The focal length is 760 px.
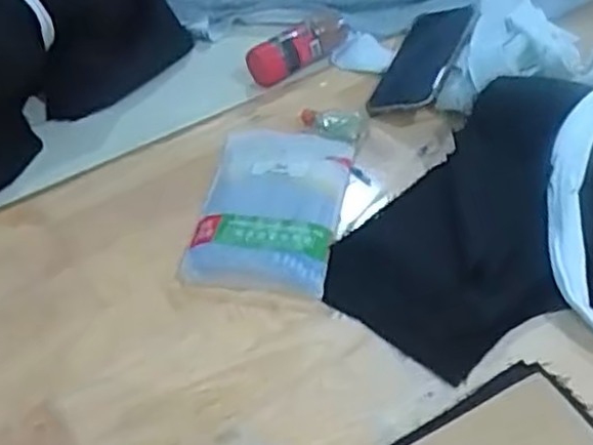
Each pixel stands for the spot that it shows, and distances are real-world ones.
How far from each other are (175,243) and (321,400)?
18.9 centimetres

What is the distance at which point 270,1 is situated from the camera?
2.751ft

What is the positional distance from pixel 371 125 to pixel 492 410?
1.027 ft

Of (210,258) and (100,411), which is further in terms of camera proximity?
(210,258)

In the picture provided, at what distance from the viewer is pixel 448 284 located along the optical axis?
0.55m

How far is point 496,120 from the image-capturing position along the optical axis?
62.1 cm

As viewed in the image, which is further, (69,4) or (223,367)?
(69,4)

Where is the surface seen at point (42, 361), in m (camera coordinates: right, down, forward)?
(-0.183, 0.100, 0.554)

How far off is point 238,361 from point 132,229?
167 mm

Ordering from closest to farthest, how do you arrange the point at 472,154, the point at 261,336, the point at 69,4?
the point at 261,336
the point at 472,154
the point at 69,4

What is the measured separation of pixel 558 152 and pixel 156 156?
13.73 inches

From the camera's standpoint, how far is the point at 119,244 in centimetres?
62.9

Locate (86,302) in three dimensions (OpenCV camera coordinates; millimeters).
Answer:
(-160, 61, 585)

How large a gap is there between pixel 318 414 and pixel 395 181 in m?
0.23

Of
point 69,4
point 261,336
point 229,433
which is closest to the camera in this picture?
point 229,433

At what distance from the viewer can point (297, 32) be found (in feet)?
2.51

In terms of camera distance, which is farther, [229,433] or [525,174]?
[525,174]

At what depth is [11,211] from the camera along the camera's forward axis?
66.1 centimetres

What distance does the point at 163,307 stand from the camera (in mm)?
583

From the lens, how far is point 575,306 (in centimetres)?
52.7

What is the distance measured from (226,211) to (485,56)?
277 mm

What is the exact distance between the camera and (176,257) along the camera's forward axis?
613 millimetres

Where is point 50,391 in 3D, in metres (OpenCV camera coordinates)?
(-0.172, 0.118, 0.537)
